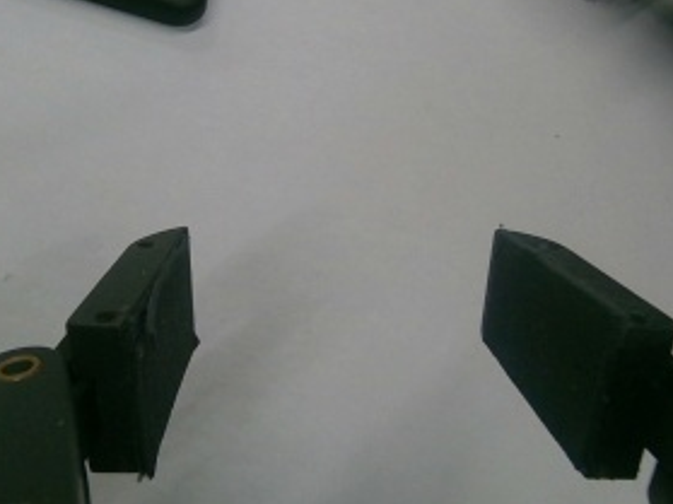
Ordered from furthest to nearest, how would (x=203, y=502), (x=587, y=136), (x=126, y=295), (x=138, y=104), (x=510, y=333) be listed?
1. (x=587, y=136)
2. (x=138, y=104)
3. (x=203, y=502)
4. (x=510, y=333)
5. (x=126, y=295)

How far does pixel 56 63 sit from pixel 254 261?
95mm

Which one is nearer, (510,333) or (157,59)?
(510,333)

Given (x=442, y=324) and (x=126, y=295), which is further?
(x=442, y=324)

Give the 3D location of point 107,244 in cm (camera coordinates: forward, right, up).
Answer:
(14.6, -6.7, 0.2)

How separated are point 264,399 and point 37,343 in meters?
0.06

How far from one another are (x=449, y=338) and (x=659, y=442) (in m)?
0.10

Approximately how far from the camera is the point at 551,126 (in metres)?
0.26

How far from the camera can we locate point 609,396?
0.244 ft

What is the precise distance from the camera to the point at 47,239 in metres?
0.14

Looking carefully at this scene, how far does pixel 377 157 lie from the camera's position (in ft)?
0.67

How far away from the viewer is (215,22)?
205 mm

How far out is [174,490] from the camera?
0.409 ft

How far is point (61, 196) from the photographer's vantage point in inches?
5.82

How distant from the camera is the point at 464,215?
20.6cm

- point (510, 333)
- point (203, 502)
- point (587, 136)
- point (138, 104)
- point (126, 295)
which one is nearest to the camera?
point (126, 295)

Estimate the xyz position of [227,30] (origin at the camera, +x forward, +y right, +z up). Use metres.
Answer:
(0.206, -0.043, 0.088)

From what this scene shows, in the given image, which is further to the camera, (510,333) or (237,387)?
(237,387)

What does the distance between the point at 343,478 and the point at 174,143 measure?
0.12 m

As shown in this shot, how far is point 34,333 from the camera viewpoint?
5.04 inches

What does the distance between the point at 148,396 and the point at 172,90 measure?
137 mm

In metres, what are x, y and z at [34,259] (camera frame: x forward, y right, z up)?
(0.137, -0.083, -0.002)

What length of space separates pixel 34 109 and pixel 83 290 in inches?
2.52
